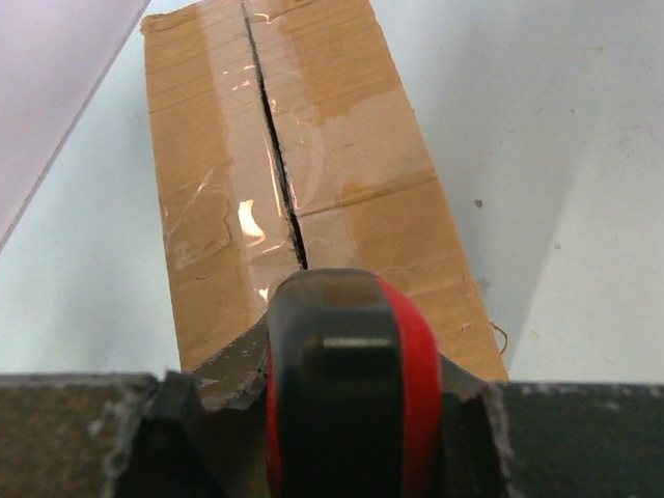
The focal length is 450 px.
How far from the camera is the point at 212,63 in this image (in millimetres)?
256

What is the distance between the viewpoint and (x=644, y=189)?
0.379 meters

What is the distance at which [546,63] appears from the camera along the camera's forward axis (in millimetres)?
435

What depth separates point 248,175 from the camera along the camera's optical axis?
0.227 meters

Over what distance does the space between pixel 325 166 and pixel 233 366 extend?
14.7 cm

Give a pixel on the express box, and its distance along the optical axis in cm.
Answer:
(304,175), 21.9 cm

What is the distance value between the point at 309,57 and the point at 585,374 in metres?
0.311

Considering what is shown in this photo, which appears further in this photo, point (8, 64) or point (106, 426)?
point (8, 64)

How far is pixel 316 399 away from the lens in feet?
0.197

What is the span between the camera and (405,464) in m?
0.060

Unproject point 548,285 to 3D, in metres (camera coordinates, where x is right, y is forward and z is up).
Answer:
(0.181, 0.372, -0.031)

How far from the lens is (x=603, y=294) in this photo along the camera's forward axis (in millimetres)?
361

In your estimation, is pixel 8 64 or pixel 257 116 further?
pixel 8 64

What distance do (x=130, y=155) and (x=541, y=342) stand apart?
464 millimetres

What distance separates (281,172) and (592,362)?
0.954 feet

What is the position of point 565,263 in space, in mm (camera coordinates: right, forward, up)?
(197, 375, -12)

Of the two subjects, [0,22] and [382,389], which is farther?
[0,22]

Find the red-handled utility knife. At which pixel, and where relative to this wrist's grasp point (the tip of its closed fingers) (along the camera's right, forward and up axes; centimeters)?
(351, 384), offset (0.3, -8.9, 0.0)

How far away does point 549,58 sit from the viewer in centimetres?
43.5
